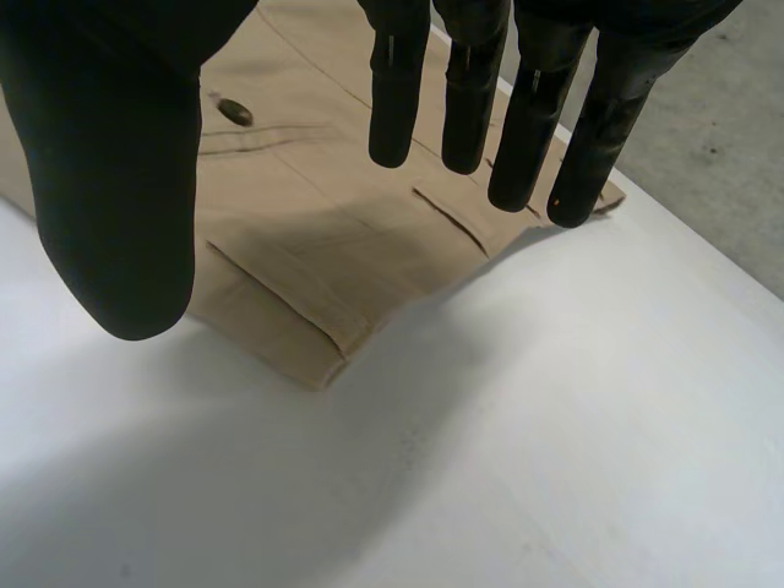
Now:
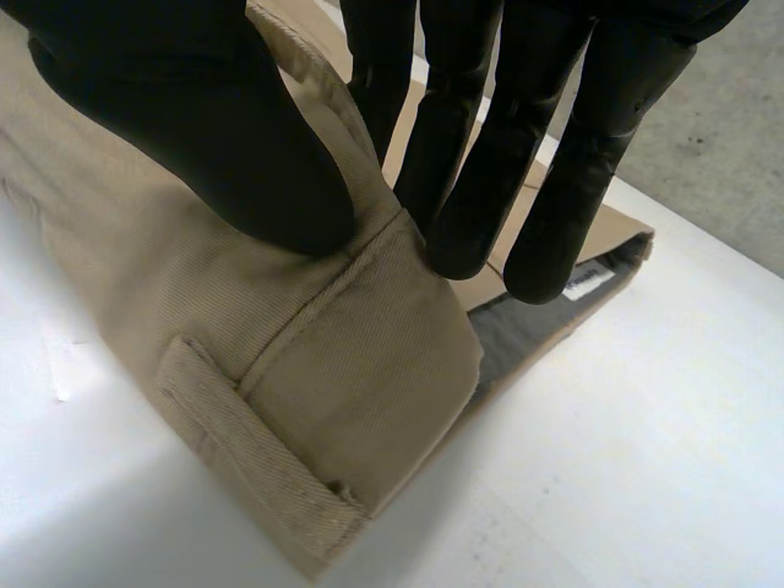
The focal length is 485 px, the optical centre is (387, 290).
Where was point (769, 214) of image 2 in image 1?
[771, 231]
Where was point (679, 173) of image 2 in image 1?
[689, 180]
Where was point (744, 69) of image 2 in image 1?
[766, 83]
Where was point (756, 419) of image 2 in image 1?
[701, 399]
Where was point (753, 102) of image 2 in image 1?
[771, 117]
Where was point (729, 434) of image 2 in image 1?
[670, 404]
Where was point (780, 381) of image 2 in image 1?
[737, 375]
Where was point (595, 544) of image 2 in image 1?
[516, 458]
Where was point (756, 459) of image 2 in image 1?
[689, 429]
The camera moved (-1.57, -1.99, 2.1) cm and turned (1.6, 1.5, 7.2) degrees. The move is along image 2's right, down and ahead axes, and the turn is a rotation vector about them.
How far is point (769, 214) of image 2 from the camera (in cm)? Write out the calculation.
Match in image 1: (771, 231)
Lens distortion: small
Corrected for the turn = (771, 231) rotated by (-1.6, -1.5, -7.2) degrees = (740, 200)
Disparity in x = 740 − 769 = -29 px
Pixels from centre = 740 − 387 = 353 px
Depth = (focal length × move right − pixels from centre × move ahead) ÷ disparity = (485 × (-1.57) − 353 × 2.1) ÷ (-29) = (-761.45 − 741.3) ÷ (-29) = -1502.75 ÷ (-29) = 51.8 cm
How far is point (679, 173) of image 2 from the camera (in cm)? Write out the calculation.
Match in image 1: (689, 180)
Lens distortion: small
Corrected for the turn = (689, 180) rotated by (-1.6, -1.5, -7.2) degrees = (655, 160)
Disparity in x = 655 − 679 = -24 px
Pixels from centre = 655 − 387 = 268 px
Depth = (focal length × move right − pixels from centre × move ahead) ÷ disparity = (485 × (-1.57) − 268 × 2.1) ÷ (-24) = (-761.45 − 562.8) ÷ (-24) = -1324.25 ÷ (-24) = 55.2 cm
